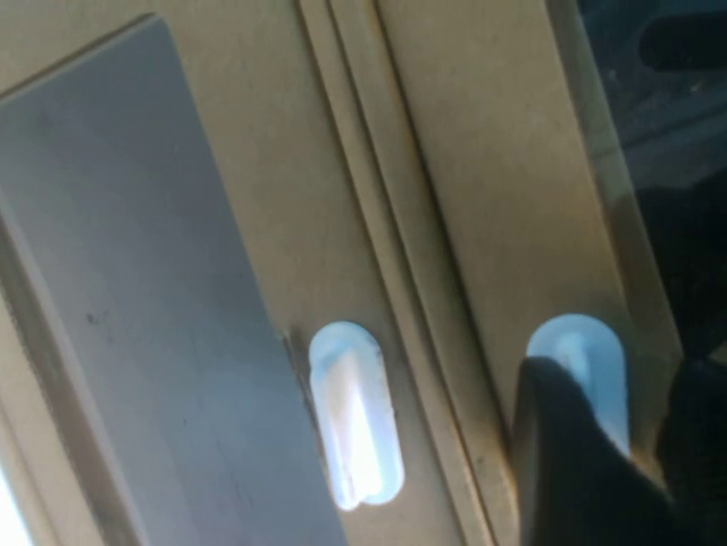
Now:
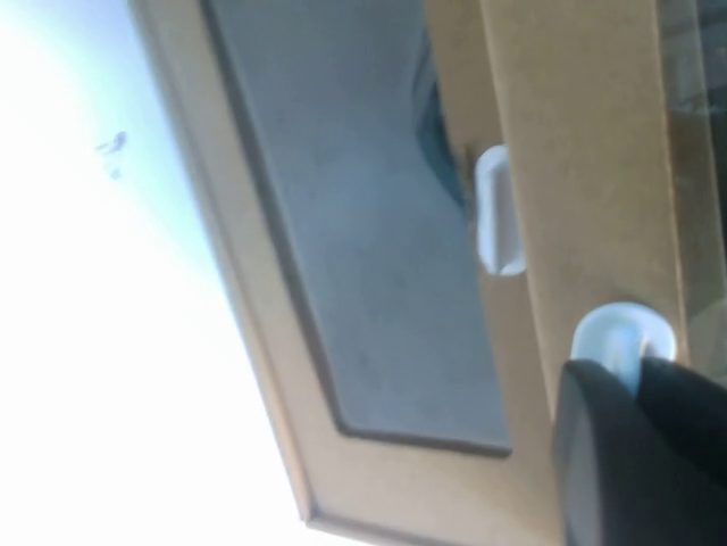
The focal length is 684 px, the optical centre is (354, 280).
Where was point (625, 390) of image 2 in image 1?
on the gripper
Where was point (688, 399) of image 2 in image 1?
on the gripper
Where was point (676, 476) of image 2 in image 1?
on the gripper
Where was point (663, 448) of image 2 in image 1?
on the gripper
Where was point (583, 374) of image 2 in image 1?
on the gripper
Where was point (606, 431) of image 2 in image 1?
on the gripper
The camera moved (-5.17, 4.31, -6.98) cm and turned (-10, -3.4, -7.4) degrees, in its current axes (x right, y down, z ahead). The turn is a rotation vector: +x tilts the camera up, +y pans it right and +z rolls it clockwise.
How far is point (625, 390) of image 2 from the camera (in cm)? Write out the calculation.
Same point in image 1: it moves with the camera, so can't triangulate
Depth by eye ≈ 9.4 cm
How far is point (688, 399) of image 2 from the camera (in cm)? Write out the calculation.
Same point in image 1: it moves with the camera, so can't triangulate
Depth by eye ≈ 9.5 cm
